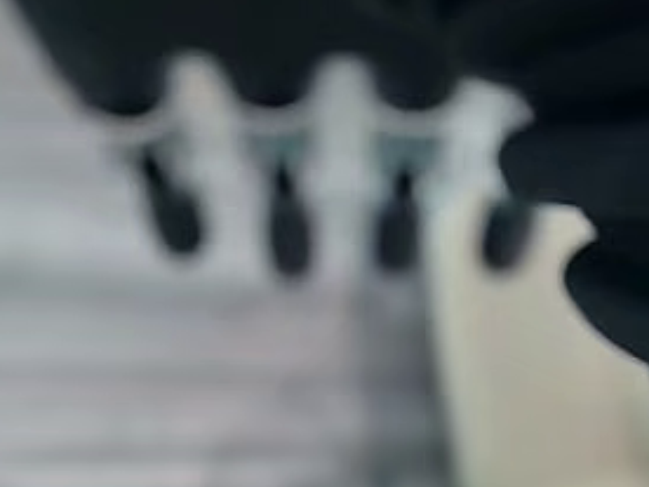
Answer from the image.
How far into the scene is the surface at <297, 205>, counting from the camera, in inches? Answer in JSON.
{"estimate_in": 5.2}
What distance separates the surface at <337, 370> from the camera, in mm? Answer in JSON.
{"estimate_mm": 604}
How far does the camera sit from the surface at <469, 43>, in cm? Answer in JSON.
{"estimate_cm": 8.0}
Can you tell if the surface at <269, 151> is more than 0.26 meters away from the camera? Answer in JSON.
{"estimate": false}
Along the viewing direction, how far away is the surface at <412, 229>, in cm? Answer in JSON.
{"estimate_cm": 13.4}
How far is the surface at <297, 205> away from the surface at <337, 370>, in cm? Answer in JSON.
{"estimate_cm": 48.5}
